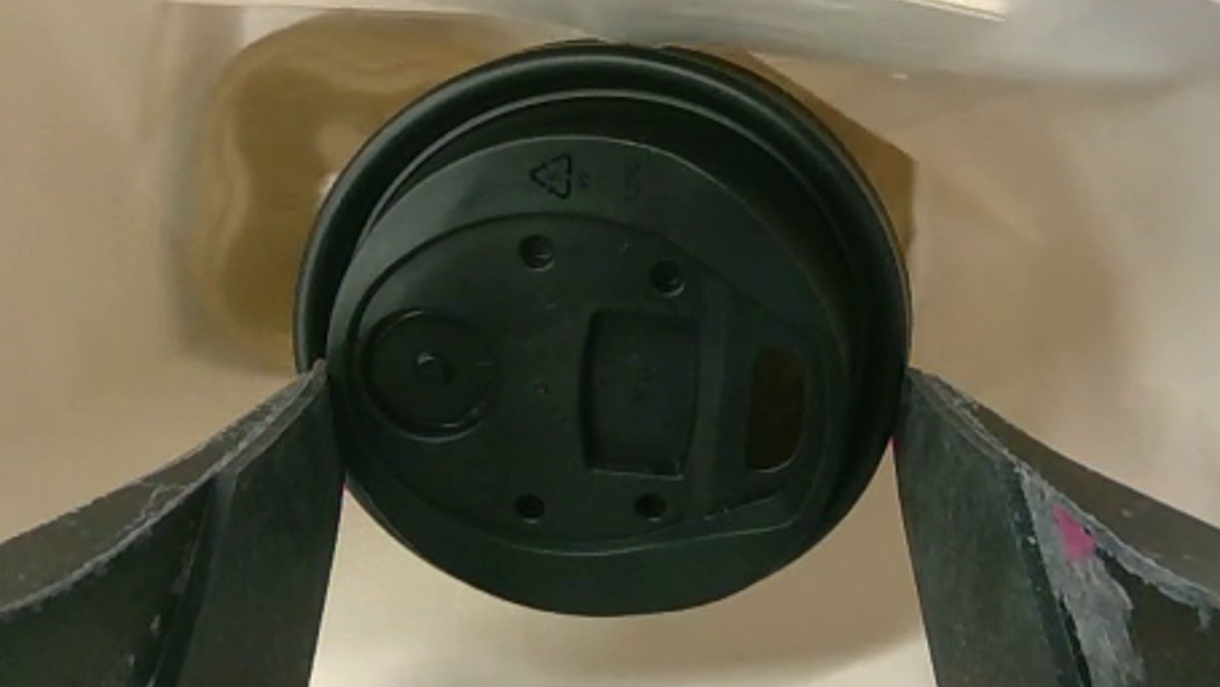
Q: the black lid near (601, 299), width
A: approximately 8.7 cm
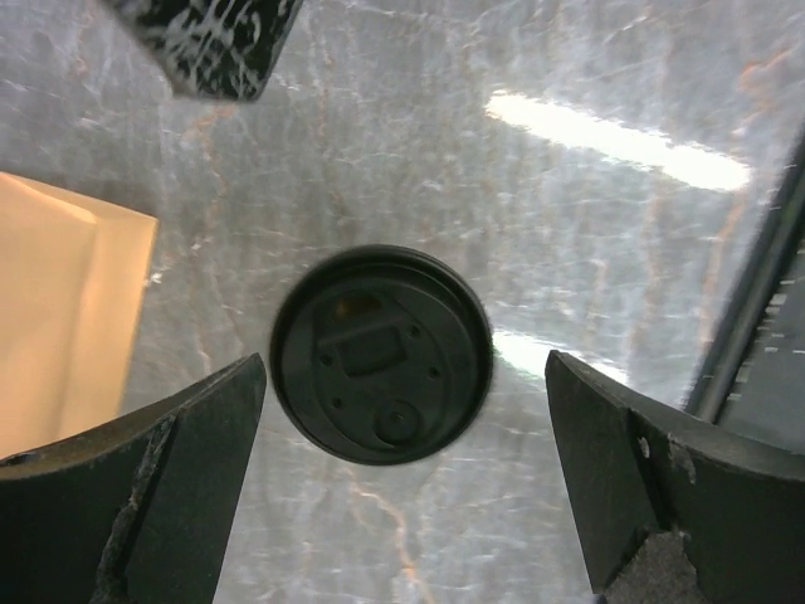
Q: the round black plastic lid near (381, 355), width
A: approximately 8.5 cm
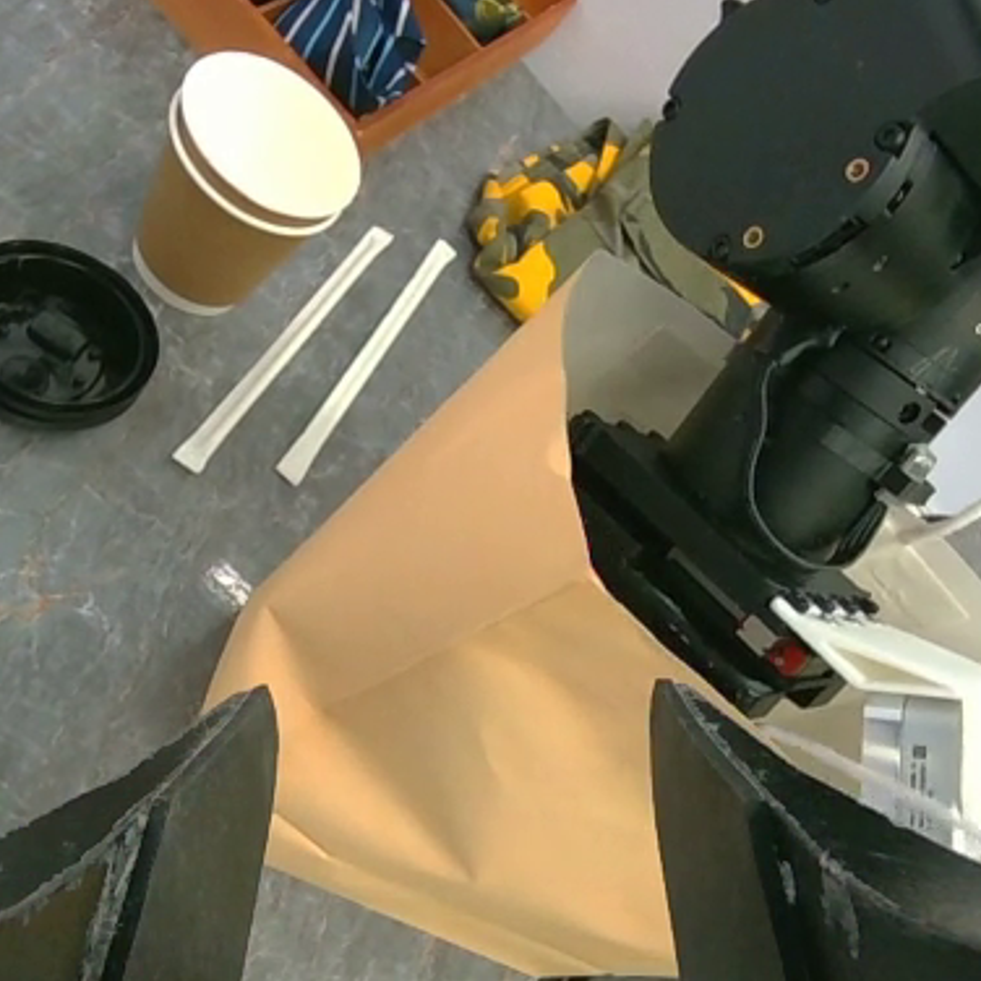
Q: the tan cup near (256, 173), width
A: approximately 8.4 cm
